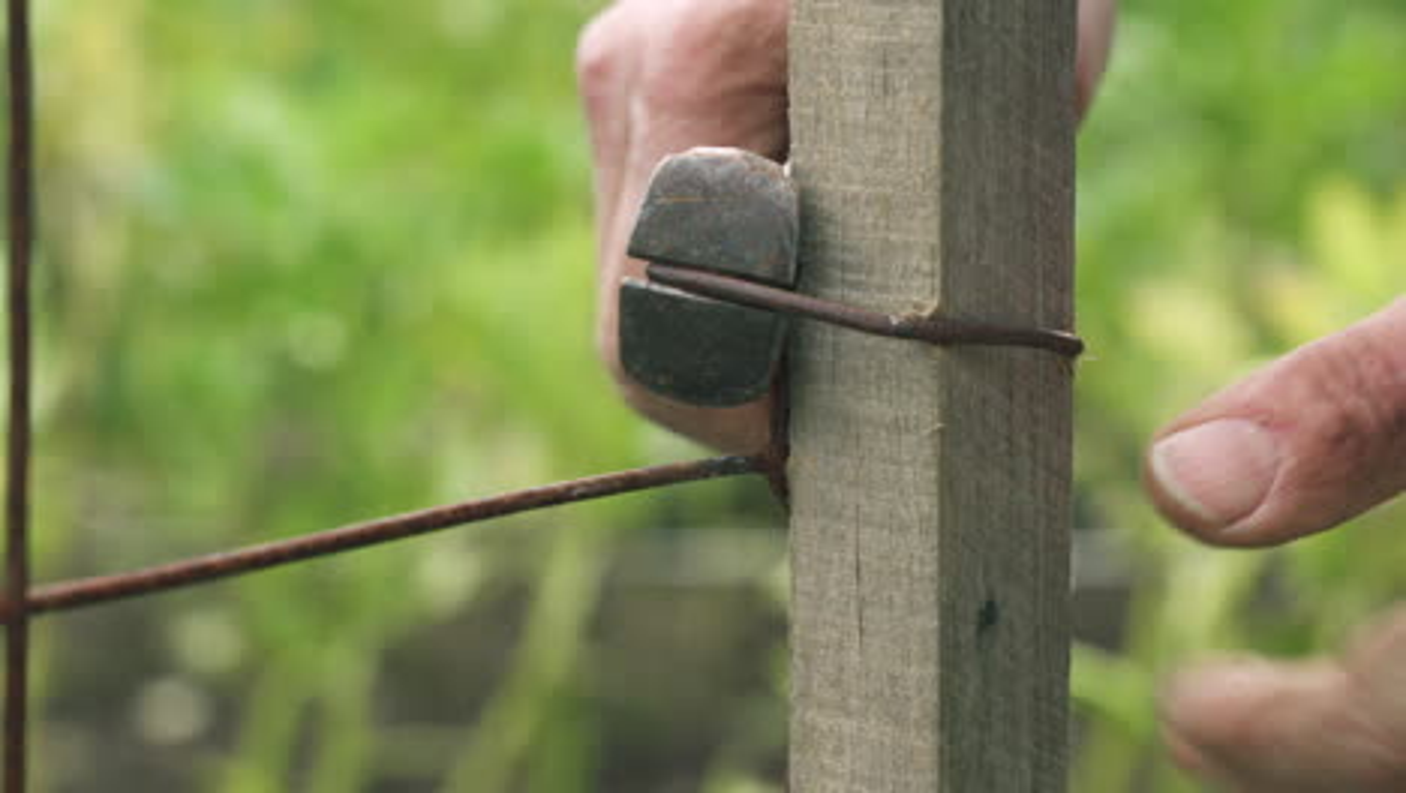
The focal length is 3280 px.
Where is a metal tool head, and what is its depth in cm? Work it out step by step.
Position in the image: (719, 241)
Edge pixels: (689, 401), (731, 151)
Size in the image = √((731 − 689)² + (401 − 151)²) = 254 px
True size ≈ 3.0 cm
Distance from the camera = focal length × true size / size in the image = 3280 × 3.0 / 254 = 38.7 cm
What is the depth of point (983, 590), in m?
0.392
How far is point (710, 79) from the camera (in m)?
0.450
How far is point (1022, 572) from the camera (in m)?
0.397
